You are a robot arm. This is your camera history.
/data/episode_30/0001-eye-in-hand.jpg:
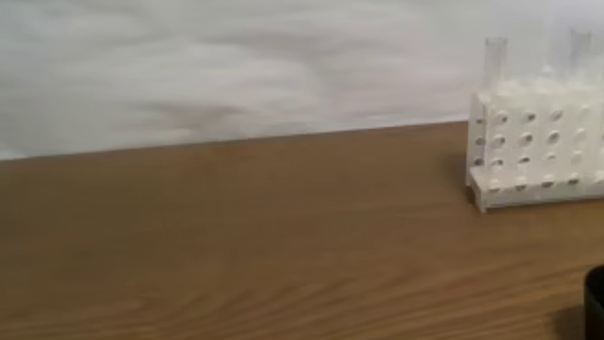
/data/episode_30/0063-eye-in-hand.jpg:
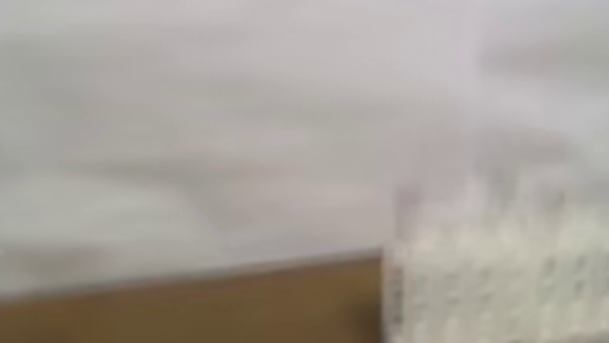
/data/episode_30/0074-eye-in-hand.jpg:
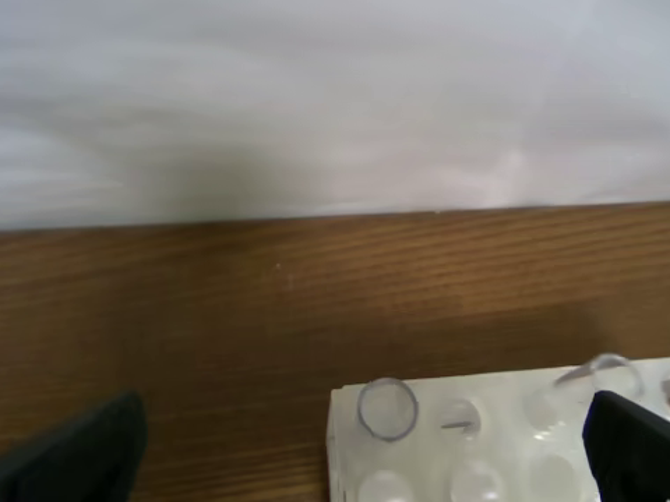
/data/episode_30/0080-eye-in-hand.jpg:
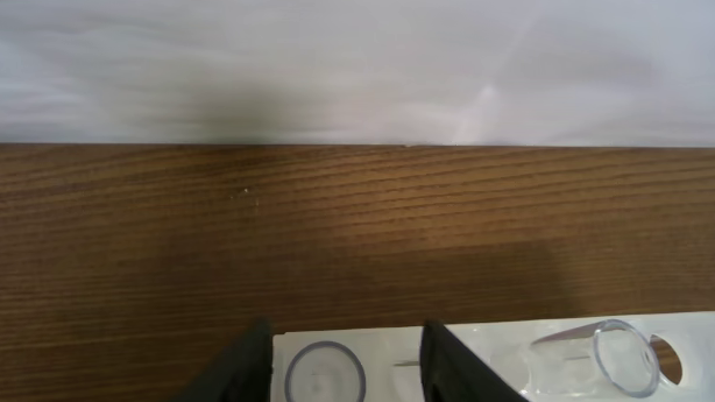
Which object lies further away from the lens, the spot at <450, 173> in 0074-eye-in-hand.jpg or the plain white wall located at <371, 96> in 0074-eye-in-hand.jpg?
the spot at <450, 173> in 0074-eye-in-hand.jpg
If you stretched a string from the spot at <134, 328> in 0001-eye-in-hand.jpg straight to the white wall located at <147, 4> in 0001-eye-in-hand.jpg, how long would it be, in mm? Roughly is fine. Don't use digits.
three hundred twenty millimetres
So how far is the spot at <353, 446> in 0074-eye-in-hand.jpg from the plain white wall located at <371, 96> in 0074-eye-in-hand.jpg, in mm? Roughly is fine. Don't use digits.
one hundred sixty-seven millimetres
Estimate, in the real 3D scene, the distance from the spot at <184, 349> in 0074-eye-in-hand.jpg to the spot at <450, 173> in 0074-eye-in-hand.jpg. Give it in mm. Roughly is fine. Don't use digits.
one hundred ninety-two millimetres
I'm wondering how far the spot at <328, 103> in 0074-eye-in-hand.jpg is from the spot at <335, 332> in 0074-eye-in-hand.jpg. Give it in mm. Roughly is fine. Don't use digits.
one hundred twenty-nine millimetres
